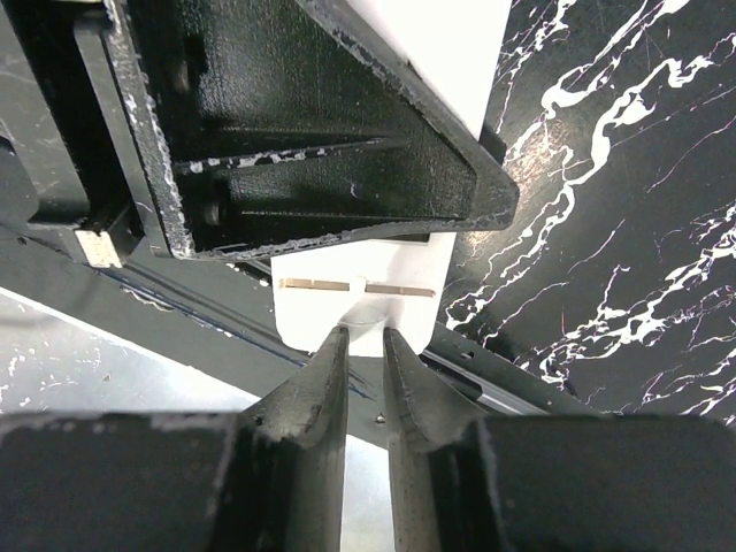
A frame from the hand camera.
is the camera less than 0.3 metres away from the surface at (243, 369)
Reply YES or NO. NO
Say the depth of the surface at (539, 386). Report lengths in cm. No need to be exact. 42 centimetres
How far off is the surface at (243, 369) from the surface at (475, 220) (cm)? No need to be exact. 33 centimetres
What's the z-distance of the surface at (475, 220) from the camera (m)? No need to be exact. 0.11 metres
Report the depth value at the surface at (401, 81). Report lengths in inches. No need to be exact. 3 inches
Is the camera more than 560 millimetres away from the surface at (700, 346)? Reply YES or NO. NO
